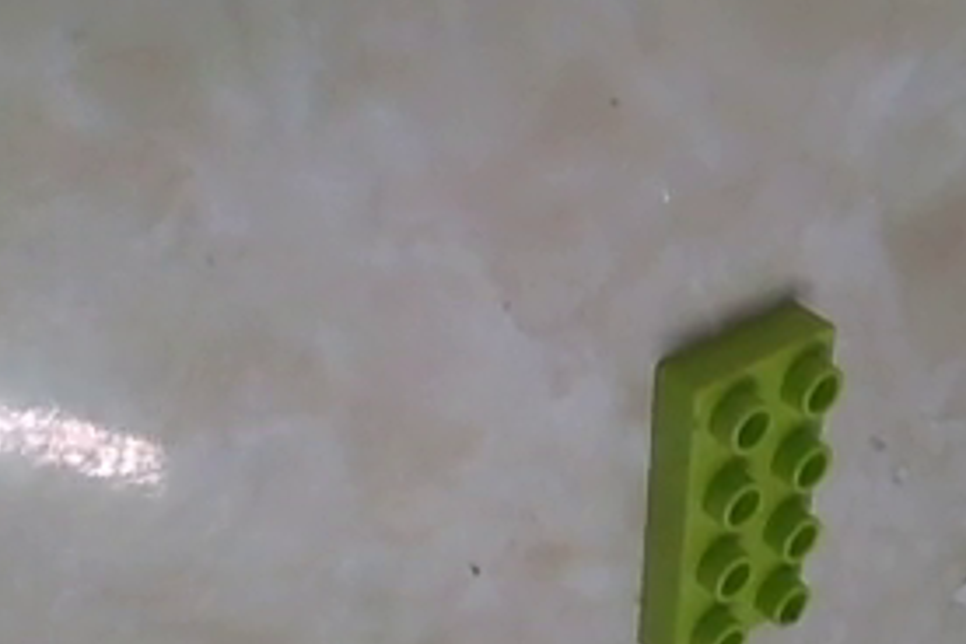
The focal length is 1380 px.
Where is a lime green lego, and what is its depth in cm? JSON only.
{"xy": [740, 404], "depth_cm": 21.4}
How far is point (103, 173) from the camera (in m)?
0.148
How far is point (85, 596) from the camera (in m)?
0.173
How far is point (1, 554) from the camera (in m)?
0.163
